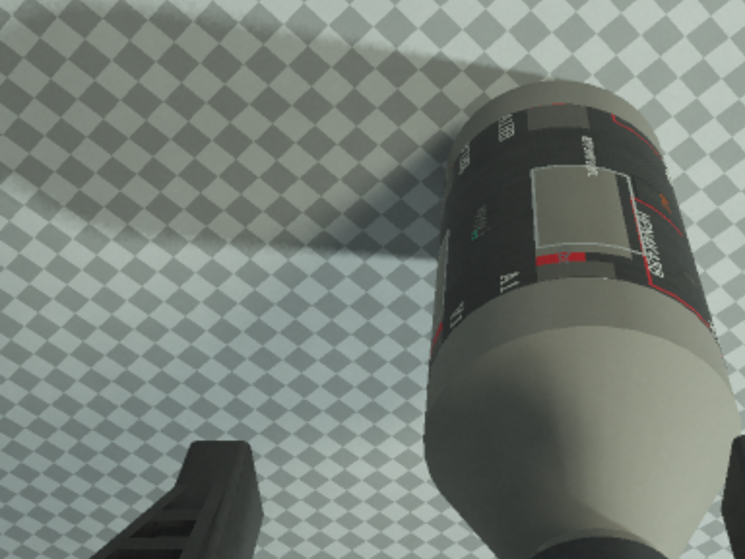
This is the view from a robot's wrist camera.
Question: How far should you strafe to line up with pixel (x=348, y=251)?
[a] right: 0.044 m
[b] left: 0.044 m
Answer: b

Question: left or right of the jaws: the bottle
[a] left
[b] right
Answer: b

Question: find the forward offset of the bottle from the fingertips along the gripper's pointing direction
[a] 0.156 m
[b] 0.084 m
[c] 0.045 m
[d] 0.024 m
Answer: c

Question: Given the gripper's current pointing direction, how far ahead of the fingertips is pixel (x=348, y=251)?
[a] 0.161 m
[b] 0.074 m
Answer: a

